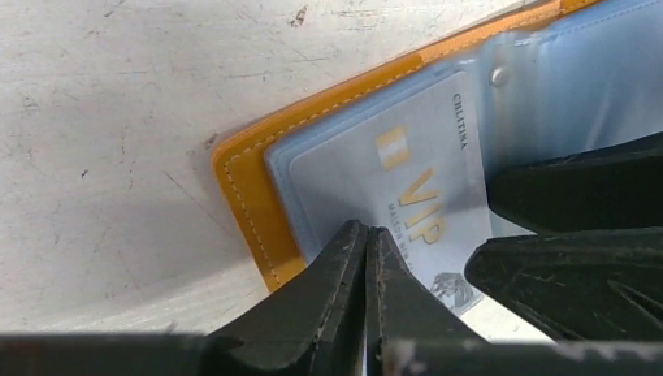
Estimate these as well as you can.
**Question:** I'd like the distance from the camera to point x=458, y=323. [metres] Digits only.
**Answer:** 0.083

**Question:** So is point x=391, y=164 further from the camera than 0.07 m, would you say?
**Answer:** yep

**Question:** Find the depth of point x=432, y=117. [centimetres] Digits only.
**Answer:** 14.7

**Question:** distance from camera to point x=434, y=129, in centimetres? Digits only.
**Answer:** 14.9

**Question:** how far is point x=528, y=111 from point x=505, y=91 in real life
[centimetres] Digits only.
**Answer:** 1.1

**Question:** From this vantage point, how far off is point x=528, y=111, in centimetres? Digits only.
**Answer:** 16.1

